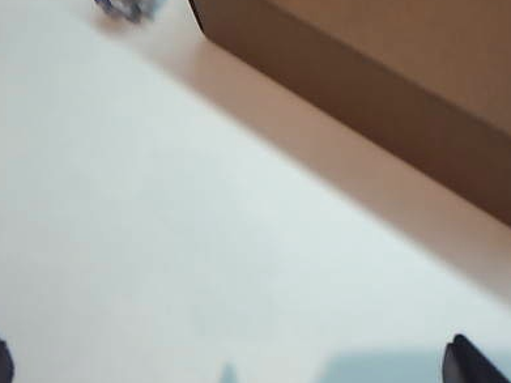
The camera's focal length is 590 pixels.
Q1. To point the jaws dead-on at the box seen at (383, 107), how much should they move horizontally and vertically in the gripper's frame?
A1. right by 44 mm, then down by 33 mm

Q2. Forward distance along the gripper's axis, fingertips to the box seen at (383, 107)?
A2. 139 mm

